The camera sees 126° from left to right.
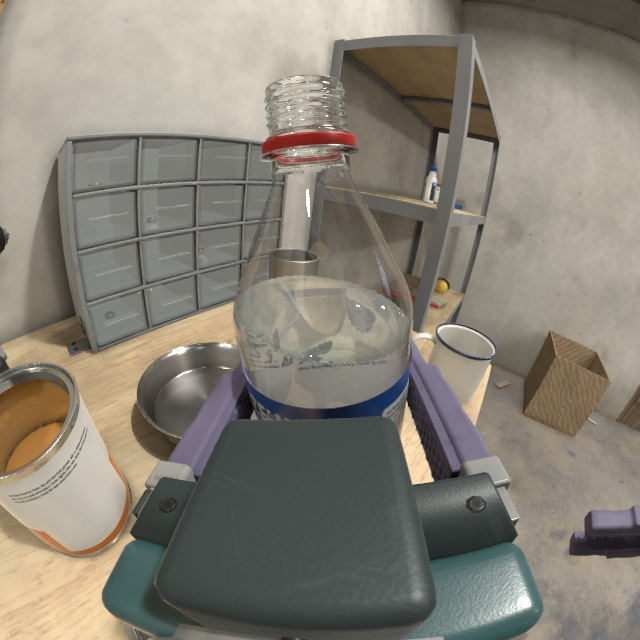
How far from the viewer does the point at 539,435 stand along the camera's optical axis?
138.8 cm

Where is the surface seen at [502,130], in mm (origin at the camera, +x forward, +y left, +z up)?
(1482, -1298, 1348)

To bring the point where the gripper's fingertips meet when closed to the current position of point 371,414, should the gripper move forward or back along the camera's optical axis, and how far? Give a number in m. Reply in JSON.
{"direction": "back", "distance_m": 0.070}

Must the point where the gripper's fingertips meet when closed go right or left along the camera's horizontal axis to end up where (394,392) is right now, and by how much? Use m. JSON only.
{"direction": "right", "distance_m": 0.021}

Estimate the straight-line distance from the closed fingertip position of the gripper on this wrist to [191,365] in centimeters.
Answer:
23.3

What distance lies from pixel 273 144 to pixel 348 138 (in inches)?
0.92

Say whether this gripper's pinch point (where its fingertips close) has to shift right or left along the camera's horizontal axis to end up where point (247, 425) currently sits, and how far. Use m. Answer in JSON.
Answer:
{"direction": "left", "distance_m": 0.019}

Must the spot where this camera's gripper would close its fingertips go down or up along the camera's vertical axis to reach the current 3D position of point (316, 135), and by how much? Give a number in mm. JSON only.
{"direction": "up", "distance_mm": 73}

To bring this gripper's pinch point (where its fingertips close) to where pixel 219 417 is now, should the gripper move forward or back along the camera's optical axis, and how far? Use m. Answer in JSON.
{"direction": "back", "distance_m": 0.067}

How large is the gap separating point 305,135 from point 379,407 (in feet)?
0.299

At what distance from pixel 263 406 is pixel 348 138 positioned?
9.7 cm

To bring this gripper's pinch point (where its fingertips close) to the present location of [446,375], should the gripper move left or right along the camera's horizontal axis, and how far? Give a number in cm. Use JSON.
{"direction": "right", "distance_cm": 15.1}

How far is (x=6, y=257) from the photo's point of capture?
0.879 ft

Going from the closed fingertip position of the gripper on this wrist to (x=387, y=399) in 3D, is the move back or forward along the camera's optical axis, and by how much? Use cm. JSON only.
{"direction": "back", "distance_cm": 6.9}

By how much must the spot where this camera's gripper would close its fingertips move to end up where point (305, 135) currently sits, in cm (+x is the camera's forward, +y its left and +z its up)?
(-9.5, 1.0, 7.2)

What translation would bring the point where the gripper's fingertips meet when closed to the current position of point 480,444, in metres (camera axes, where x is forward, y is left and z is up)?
(-0.093, -0.043, -0.019)

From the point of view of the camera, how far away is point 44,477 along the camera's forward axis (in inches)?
3.55

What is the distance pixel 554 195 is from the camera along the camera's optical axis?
4.682 feet

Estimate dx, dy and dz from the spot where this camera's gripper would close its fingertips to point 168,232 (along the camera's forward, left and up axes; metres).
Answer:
(0.209, 0.228, 0.147)

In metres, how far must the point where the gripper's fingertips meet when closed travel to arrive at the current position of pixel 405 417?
0.206
